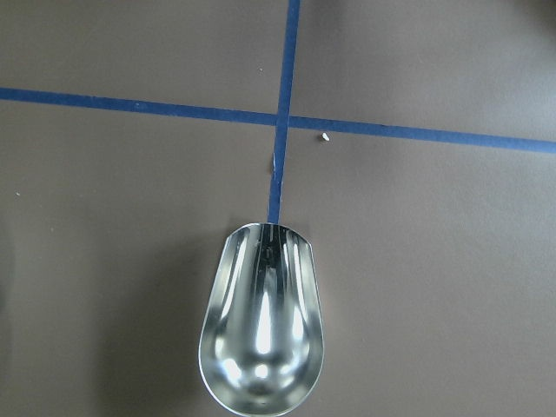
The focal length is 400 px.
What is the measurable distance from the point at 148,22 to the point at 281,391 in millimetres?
320

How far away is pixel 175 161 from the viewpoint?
339 mm

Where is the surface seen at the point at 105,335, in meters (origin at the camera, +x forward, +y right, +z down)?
(0.340, -0.147, 0.109)

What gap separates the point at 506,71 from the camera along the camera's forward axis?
1.146ft

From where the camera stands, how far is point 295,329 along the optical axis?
0.322 m

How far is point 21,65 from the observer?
0.332m

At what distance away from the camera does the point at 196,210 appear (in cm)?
34.1

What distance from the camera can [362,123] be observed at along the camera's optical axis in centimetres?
34.5

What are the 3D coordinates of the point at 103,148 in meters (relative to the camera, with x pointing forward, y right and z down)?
(0.337, -0.147, -0.050)

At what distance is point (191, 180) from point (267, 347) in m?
0.150

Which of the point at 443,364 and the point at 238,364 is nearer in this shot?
the point at 238,364

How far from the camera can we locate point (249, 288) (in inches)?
12.65

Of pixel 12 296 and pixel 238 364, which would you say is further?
pixel 12 296

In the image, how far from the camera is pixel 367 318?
0.350 meters

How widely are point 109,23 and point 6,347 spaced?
0.941ft

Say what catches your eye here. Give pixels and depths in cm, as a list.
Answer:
- metal scoop (261,334): 31.6 cm

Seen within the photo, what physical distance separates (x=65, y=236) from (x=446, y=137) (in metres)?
0.335
